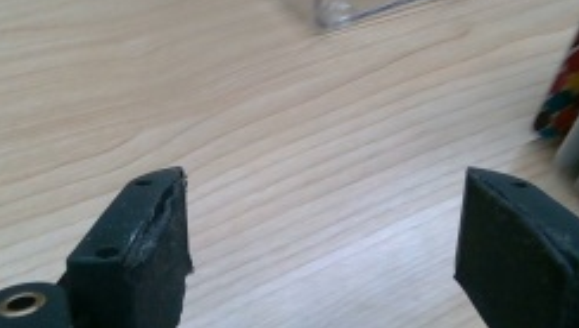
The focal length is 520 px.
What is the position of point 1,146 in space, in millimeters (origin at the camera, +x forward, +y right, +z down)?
(180, -103, -6)

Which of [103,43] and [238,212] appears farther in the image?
[103,43]

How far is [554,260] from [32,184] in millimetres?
156

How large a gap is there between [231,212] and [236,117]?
46 millimetres

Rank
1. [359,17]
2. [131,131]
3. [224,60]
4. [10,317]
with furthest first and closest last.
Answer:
[359,17] → [224,60] → [131,131] → [10,317]

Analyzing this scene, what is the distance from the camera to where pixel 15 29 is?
23.2cm

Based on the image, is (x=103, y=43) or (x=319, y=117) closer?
(x=319, y=117)

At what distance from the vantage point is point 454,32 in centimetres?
24.0

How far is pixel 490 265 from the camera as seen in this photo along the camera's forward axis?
8.8cm

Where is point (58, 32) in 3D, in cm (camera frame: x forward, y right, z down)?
(23.2, -10.5, -6.0)

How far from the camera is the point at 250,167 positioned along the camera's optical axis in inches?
6.96

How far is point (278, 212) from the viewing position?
16.4 cm

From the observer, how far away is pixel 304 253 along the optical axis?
0.504 ft

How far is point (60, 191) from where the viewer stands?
0.547 feet

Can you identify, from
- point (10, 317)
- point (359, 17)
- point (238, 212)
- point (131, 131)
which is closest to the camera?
point (10, 317)

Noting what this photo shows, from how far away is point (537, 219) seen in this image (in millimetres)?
78

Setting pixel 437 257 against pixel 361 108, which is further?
pixel 361 108

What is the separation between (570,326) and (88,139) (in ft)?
0.53

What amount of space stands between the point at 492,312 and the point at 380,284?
61 mm

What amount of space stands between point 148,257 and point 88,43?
179 mm

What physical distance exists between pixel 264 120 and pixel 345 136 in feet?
0.10

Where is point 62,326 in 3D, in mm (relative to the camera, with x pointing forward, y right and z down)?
(59, -27, 19)

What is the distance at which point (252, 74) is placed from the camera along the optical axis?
213 mm
